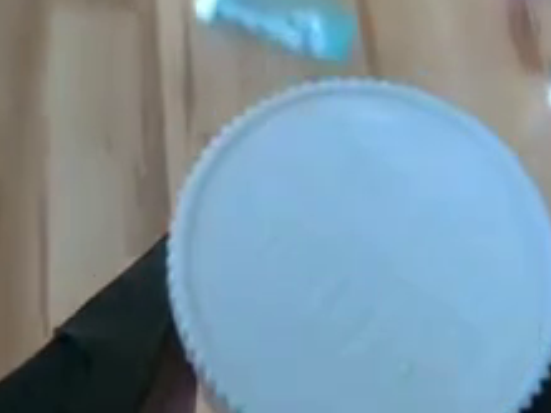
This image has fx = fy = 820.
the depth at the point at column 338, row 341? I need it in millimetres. around 63 millimeters
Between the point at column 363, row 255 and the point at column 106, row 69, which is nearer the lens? the point at column 363, row 255
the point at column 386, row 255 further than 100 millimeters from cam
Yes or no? no
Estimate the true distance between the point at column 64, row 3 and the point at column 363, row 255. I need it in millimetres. around 276 millimeters
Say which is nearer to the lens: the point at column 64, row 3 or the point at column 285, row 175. the point at column 285, row 175
